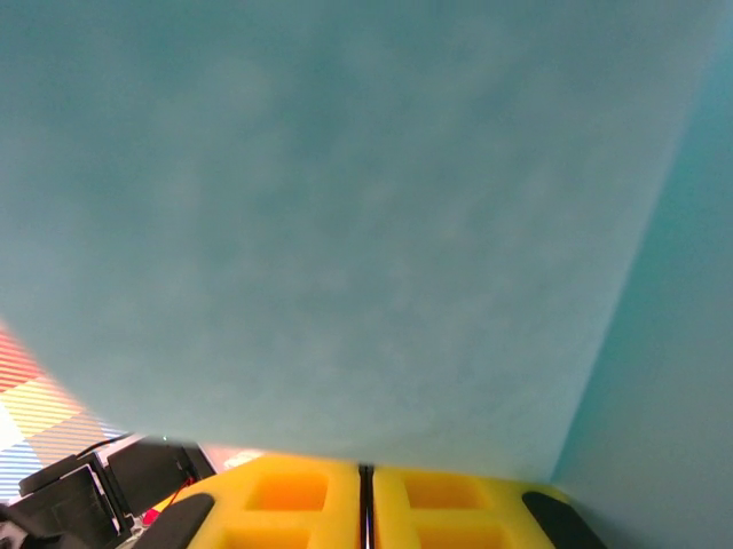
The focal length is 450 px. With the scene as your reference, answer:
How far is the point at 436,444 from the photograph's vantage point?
6.8 centimetres

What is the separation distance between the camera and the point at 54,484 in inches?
14.20

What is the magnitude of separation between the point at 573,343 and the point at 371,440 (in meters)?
0.03

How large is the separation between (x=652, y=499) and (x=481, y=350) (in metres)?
0.03

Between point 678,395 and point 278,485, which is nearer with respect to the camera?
point 678,395

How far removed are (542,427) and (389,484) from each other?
2.4cm

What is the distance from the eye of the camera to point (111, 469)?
15.51 inches

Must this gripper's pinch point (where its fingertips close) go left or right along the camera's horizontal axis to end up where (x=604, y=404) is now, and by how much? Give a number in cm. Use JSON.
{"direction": "right", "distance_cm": 2.8}

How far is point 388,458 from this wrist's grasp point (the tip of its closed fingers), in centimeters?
2.4

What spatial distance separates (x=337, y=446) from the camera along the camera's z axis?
67 millimetres

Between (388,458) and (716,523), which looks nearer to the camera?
(716,523)

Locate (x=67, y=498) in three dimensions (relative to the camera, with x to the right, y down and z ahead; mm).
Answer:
(-238, 180, 361)

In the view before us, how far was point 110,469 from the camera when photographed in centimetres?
39.4

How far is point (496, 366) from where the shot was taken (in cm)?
6.2

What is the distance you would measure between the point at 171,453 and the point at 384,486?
41.8 centimetres

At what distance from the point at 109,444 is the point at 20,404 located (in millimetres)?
314

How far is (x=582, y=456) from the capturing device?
0.195 feet

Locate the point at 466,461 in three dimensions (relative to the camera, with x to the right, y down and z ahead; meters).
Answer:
(0.016, 0.028, 0.069)

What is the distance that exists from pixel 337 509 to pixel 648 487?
0.124 feet

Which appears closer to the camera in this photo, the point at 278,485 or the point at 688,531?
the point at 688,531

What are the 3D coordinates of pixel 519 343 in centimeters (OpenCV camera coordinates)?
(2.1, 0.9, 6.1)

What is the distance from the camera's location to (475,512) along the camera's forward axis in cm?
5.8

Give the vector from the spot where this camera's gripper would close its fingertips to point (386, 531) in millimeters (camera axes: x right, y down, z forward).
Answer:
(2, -4, -38)

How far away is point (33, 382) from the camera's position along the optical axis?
0.62 meters
